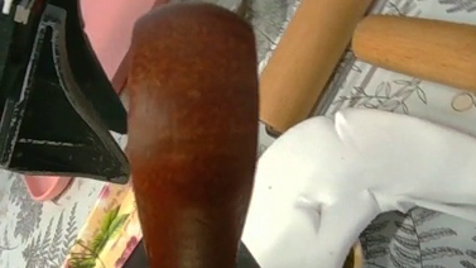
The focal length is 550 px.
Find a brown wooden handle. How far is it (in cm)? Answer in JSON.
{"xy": [195, 99], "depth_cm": 6.1}
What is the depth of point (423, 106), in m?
0.228
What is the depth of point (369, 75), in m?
0.256
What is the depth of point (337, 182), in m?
0.218
